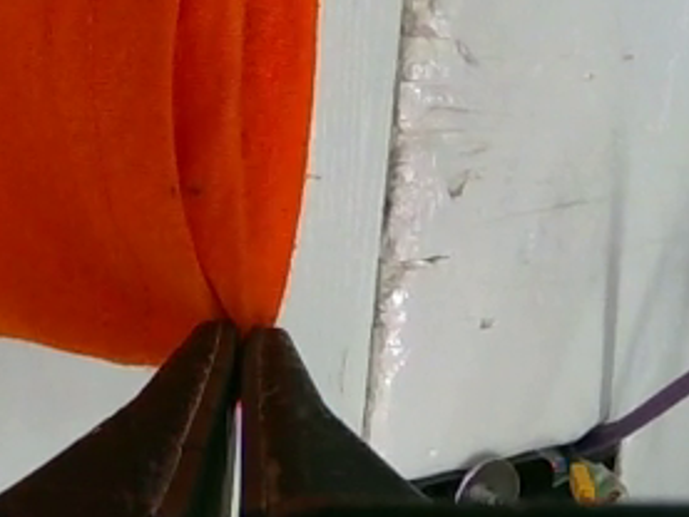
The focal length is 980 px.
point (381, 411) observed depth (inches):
12.8
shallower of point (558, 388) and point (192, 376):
point (192, 376)
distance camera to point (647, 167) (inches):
14.2
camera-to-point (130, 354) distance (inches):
6.5
